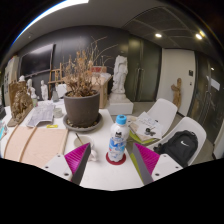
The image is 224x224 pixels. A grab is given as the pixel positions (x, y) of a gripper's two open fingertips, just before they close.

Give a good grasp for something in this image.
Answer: [[108, 125], [131, 125]]

